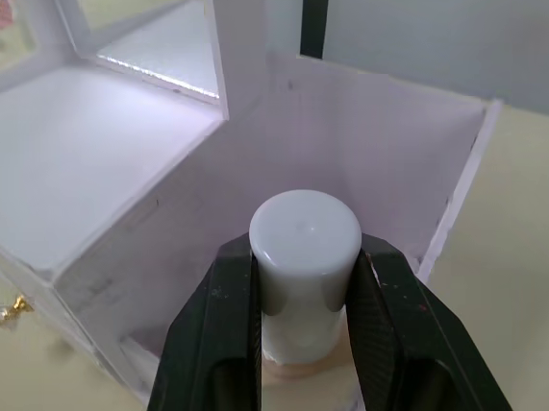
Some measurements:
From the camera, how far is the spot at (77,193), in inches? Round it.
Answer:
Approximately 6 inches.
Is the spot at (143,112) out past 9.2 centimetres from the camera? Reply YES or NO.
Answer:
YES
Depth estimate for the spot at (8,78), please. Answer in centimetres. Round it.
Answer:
I'd say 24 centimetres.
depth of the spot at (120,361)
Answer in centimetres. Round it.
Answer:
That's 18 centimetres.
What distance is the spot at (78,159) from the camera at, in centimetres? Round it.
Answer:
The spot at (78,159) sits about 18 centimetres away.
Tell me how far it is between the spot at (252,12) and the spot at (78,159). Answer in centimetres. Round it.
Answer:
About 11 centimetres, straight-line.
